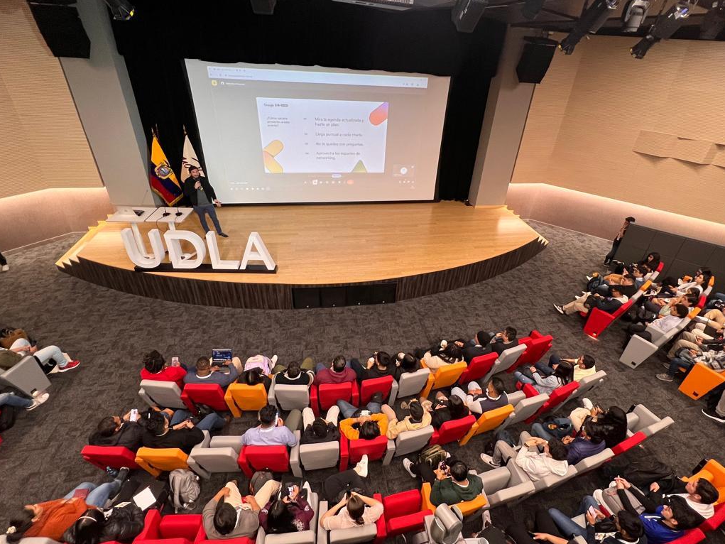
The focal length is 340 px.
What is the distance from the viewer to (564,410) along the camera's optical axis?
175 inches

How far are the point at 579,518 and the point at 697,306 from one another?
5.05 meters

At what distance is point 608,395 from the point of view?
462cm

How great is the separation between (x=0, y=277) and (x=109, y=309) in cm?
261

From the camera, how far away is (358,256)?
6561mm

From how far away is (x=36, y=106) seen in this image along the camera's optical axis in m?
6.96

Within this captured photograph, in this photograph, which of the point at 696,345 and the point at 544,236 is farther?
the point at 544,236

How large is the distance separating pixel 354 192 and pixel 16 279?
6682 mm

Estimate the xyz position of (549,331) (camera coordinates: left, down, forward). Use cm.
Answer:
(-330, 104, 577)

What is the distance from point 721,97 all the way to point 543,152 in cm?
362

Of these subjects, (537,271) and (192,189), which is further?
(537,271)

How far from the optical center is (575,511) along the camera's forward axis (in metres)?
3.35

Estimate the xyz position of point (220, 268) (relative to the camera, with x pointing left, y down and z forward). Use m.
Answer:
(2.36, -0.05, 5.90)

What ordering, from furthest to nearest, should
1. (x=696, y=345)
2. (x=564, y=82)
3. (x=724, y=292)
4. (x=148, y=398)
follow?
(x=564, y=82), (x=724, y=292), (x=696, y=345), (x=148, y=398)

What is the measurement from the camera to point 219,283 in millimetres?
5804

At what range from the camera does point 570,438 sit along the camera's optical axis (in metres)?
3.48

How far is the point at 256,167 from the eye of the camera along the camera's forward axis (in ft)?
24.8

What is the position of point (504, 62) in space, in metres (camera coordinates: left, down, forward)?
(-3.16, -4.63, 7.35)

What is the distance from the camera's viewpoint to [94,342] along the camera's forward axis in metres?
5.29

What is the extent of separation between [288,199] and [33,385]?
533cm

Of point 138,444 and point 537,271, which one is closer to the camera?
point 138,444

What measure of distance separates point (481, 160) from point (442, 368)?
625 cm

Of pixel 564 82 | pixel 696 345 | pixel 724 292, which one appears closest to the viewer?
pixel 696 345
